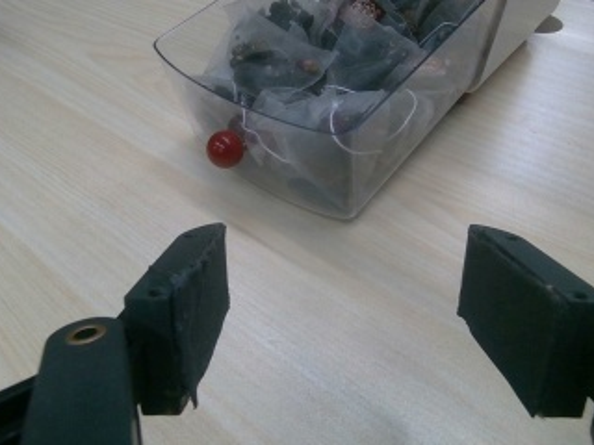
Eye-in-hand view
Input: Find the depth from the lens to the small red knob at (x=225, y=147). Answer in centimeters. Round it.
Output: That's 18 cm.
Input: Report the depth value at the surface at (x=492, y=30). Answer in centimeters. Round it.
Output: About 22 cm from the camera.
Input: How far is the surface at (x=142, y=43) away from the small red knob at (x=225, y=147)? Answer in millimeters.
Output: Roughly 209 mm in a straight line.
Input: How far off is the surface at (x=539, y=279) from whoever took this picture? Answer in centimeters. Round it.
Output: 7 cm or so.
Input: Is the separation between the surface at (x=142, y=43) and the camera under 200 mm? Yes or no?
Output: no
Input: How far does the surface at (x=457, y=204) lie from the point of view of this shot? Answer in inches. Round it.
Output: I'd estimate 8 in.
